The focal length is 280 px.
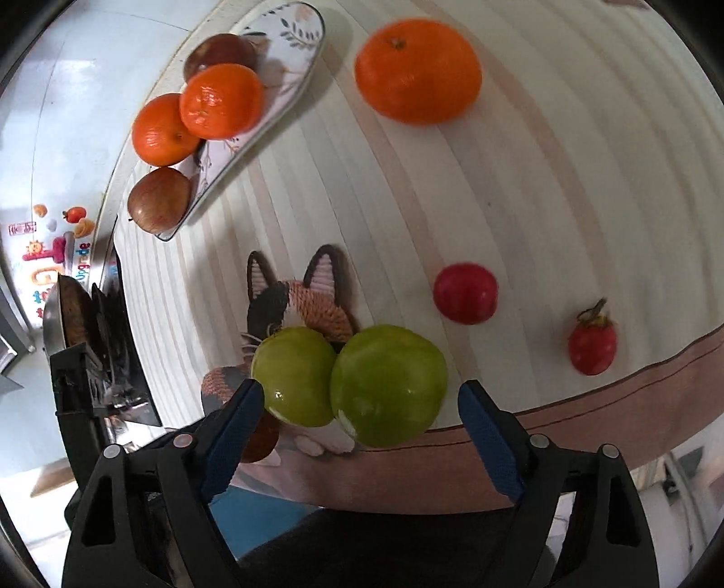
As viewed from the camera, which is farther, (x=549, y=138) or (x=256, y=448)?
(x=256, y=448)

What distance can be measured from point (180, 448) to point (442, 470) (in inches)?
5.92

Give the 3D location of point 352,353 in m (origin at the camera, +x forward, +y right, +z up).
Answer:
(0.123, -0.003, -0.020)

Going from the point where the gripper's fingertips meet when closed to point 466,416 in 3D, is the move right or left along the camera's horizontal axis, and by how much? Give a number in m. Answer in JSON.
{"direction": "right", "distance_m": 0.042}

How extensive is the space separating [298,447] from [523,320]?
192mm

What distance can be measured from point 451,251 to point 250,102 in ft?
0.539

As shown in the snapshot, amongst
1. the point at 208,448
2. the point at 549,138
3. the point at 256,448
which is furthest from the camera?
the point at 256,448

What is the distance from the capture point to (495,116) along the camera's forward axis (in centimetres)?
10.7

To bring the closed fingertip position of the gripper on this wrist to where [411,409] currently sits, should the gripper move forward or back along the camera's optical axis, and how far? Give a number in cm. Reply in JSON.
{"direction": "back", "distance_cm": 2.1}

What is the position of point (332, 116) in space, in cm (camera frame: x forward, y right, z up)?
(15.1, -1.7, 12.4)

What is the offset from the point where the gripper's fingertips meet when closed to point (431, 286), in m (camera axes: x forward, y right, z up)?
(0.011, 0.036, 0.047)

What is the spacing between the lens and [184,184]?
0.204 metres

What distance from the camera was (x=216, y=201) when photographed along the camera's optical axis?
0.216 meters

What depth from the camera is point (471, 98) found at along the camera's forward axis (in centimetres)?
9.4

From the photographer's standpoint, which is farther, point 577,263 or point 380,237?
point 380,237

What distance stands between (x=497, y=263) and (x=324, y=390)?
0.108 meters

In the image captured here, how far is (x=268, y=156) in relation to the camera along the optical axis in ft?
0.590

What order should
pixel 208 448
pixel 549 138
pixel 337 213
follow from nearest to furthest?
pixel 208 448 → pixel 549 138 → pixel 337 213

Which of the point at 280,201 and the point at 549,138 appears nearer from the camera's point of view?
the point at 549,138

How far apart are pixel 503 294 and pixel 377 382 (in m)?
0.073

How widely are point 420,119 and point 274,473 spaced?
0.308 meters

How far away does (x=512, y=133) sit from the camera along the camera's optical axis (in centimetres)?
10.5

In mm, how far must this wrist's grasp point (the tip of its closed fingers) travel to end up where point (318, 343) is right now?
36

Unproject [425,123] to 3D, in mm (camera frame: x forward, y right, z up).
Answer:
(109, 31, 87)

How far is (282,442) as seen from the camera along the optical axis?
0.717 ft

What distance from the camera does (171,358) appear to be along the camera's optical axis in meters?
0.314

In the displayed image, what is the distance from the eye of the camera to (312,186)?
0.166m
